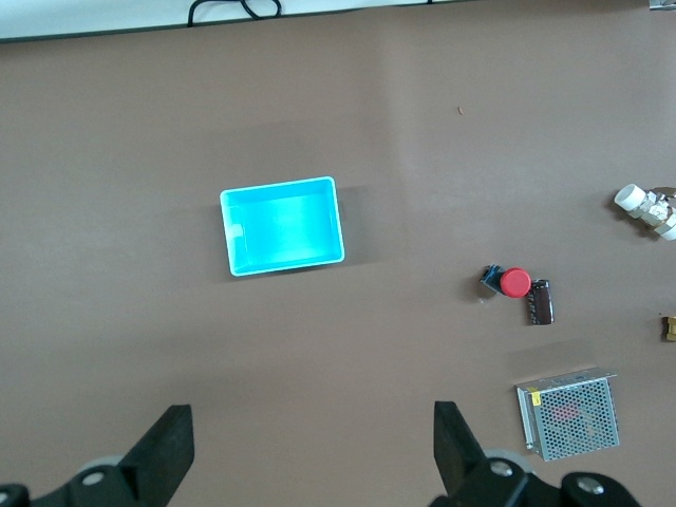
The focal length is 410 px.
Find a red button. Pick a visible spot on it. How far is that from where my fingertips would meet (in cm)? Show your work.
Where the fingertips would meet: at (315, 412), depth ≈ 16.4 cm
Red button: at (514, 282), depth ≈ 51.5 cm
Ahead = object depth - fingertip depth = 51.5 - 16.4 = 35.1 cm
Right of the fingertips ≈ 23.0 cm
Down from the fingertips ≈ -3.1 cm
Distance = sqrt(ahead^2 + right^2 + down^2) = sqrt(35.1^2 + 23.0^2 + (-3.1)^2) = 42.1 cm
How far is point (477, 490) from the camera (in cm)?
9.5
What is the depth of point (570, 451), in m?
0.56
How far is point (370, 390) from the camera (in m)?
0.59
